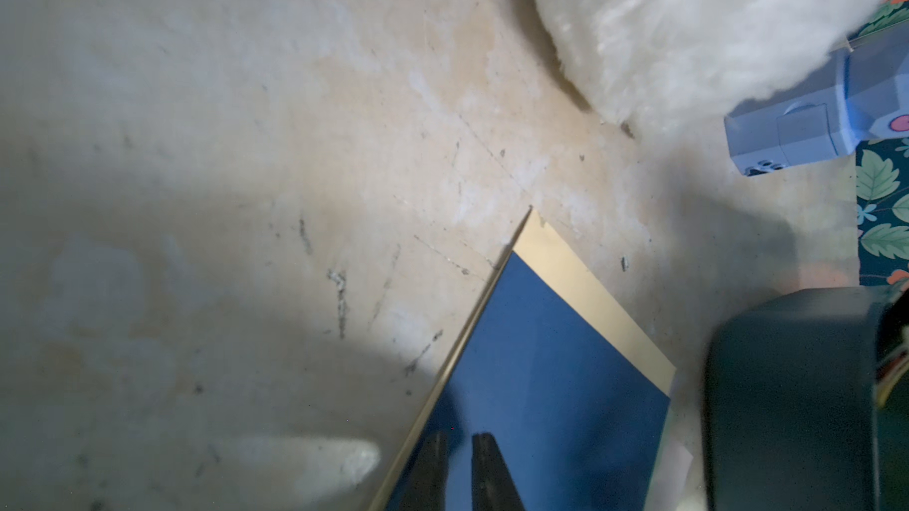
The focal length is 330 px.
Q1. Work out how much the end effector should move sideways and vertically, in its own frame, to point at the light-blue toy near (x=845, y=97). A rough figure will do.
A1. right: 22cm; up: 8cm

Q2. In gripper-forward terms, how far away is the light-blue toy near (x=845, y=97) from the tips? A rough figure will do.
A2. 15cm

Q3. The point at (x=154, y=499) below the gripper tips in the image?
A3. yes

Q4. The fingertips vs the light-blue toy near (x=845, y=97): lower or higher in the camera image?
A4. lower

